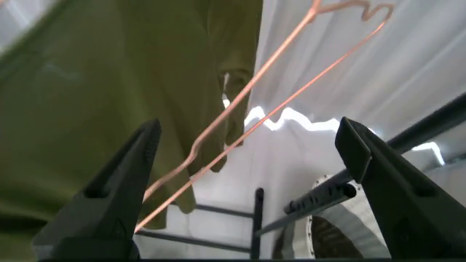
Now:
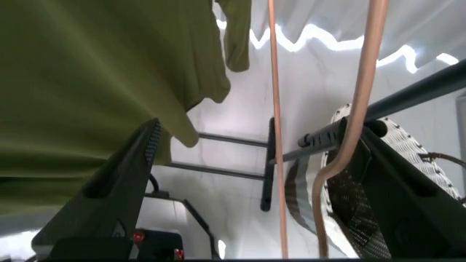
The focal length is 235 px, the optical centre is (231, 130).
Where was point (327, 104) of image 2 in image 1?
[306, 176]
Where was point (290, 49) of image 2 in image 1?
[272, 128]
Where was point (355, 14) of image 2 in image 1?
[324, 102]
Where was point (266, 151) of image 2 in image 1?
[252, 222]
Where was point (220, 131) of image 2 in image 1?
[208, 201]
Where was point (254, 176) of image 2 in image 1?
[240, 248]
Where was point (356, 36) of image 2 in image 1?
[327, 118]
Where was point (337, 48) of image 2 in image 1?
[312, 128]
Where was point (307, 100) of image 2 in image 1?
[289, 173]
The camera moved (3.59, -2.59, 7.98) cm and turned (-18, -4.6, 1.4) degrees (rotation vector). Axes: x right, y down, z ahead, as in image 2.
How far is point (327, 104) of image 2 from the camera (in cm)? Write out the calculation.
Match in image 1: (306, 176)
Lens distortion: small
Corrected for the turn = (306, 176) rotated by (18, 4.6, -1.4) degrees = (327, 100)
Shift in y = 100 - 104 = -4 px, too small to triangulate
Depth ≈ 114.6 cm
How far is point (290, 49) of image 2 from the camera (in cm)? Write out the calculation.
Match in image 1: (272, 128)
Lens distortion: small
Corrected for the turn = (272, 128) rotated by (18, 4.6, -1.4) degrees = (294, 49)
Shift in x = 294 - 290 = 4 px, too small to triangulate
Depth ≈ 117.9 cm
